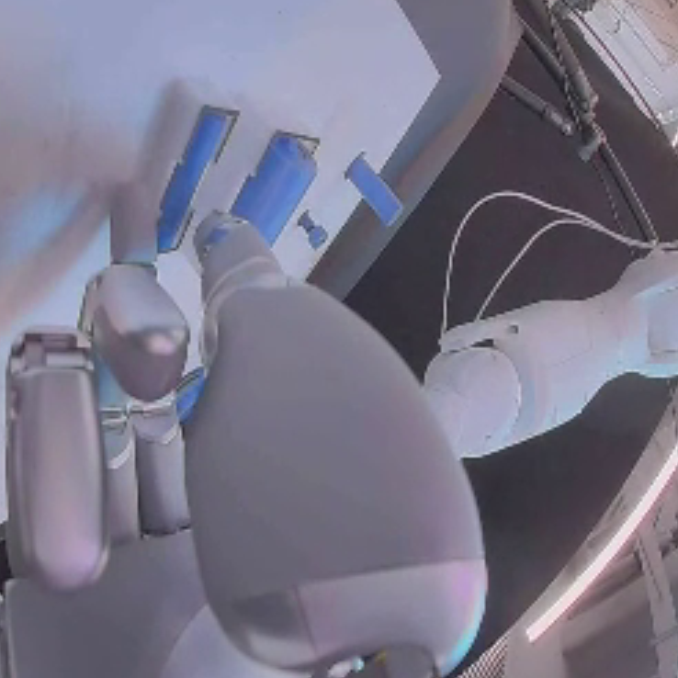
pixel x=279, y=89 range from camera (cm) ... 14
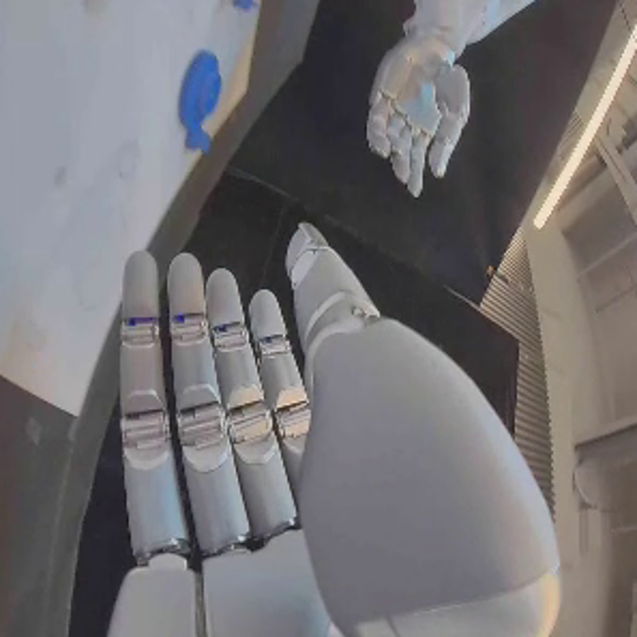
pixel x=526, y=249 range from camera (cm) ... 168
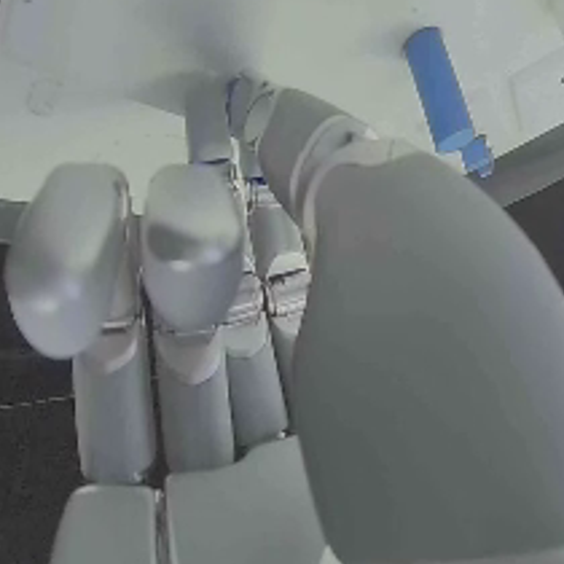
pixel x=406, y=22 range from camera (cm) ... 12
